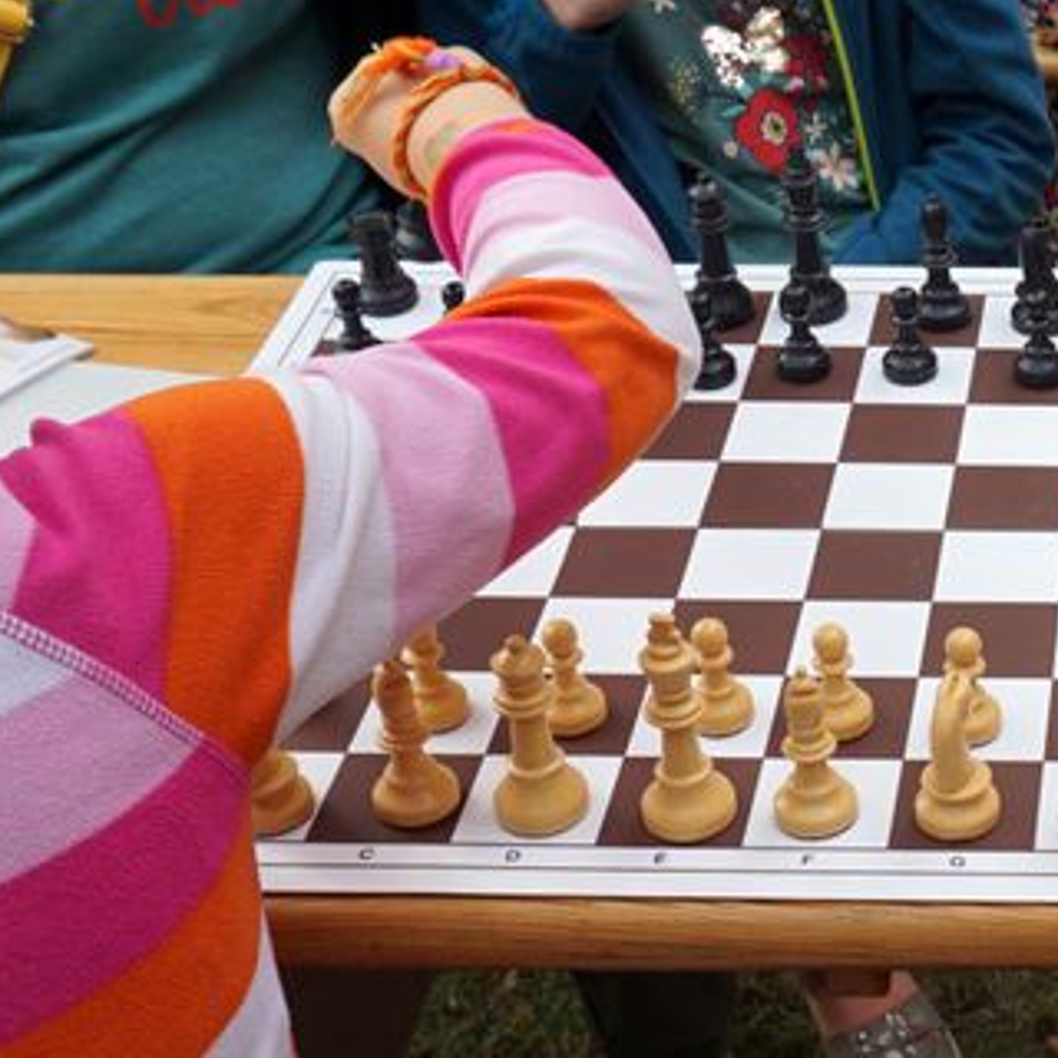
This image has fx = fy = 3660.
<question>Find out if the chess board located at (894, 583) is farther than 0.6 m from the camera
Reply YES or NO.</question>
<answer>YES.</answer>
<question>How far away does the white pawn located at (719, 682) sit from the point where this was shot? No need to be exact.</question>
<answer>Approximately 1.5 m.</answer>
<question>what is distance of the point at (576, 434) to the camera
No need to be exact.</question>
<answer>Approximately 1.3 m.</answer>
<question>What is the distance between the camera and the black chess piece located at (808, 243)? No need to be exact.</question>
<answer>Approximately 1.8 m.</answer>
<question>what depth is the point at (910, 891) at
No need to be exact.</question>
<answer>Approximately 1.4 m.</answer>
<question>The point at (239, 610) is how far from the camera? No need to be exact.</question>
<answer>Approximately 1.2 m.</answer>
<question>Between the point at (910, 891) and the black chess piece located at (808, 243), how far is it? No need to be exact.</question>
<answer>Approximately 0.5 m.</answer>
